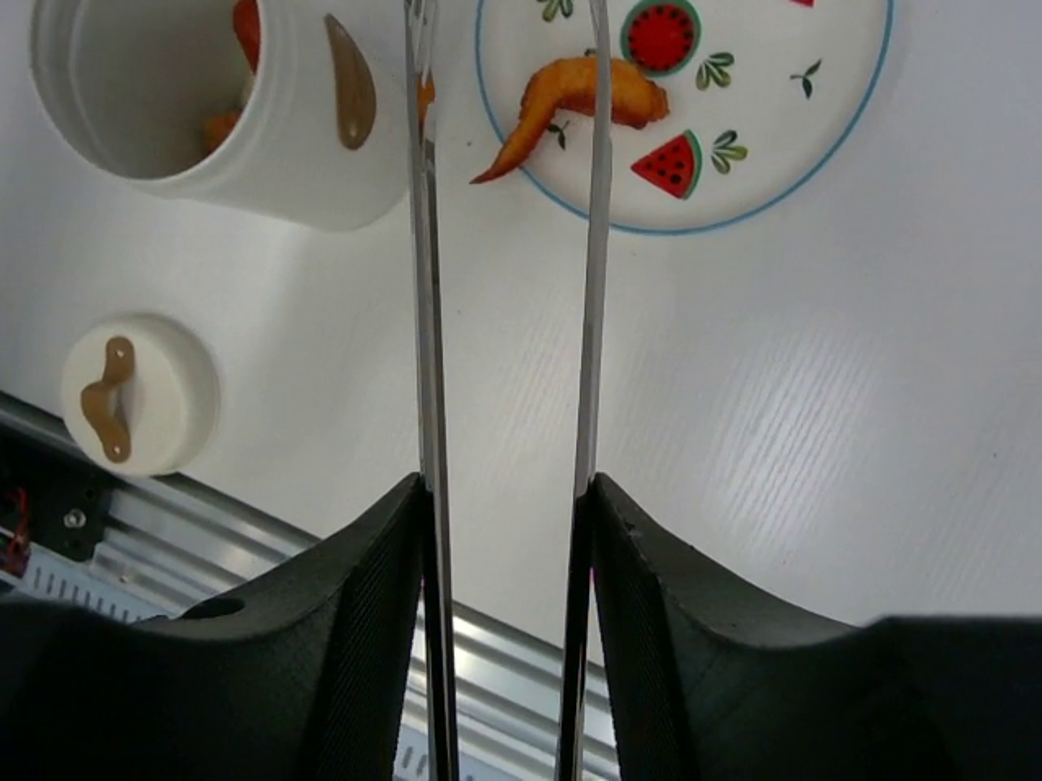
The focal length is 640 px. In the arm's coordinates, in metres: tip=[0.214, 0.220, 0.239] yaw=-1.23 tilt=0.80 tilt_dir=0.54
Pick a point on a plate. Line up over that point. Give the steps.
Plate: at (769, 80)
Spot straight below the gripper: (586, 394)
Offset right in the picture ≈ 0.093 m
Offset up in the picture ≈ 0.166 m
Picture right, in the arm's axes = (cos(yaw), sin(yaw)) = (cos(-1.23), sin(-1.23)) = (0.334, -0.942)
Picture up, in the arm's axes = (-sin(yaw), cos(yaw)) = (0.942, 0.334)
Move = offset right × picture right + offset up × picture up = 0.093 × (0.334, -0.942) + 0.166 × (0.942, 0.334) = (0.187, -0.032) m
Goal = tip + move = (0.214, 0.220) + (0.187, -0.032) = (0.401, 0.188) m
Length of the move = √(0.187² + (-0.032)²) = 0.190 m
Lined up to begin with (within 0.02 m)? 0.190 ≥ 0.02, so no
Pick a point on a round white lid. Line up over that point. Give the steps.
Round white lid: at (139, 378)
Spot straight below the gripper: (586, 394)
Offset right in the picture ≈ -0.284 m
Offset up in the picture ≈ 0.005 m
Picture right, in the arm's axes = (cos(yaw), sin(yaw)) = (cos(-1.23), sin(-1.23)) = (0.334, -0.942)
Picture up, in the arm's axes = (-sin(yaw), cos(yaw)) = (0.942, 0.334)
Move = offset right × picture right + offset up × picture up = -0.284 × (0.334, -0.942) + 0.005 × (0.942, 0.334) = (-0.090, 0.269) m
Goal = tip + move = (0.214, 0.220) + (-0.090, 0.269) = (0.124, 0.489) m
Length of the move = √((-0.090)² + 0.269²) = 0.284 m
Lined up to begin with (within 0.02 m)? 0.284 ≥ 0.02, so no
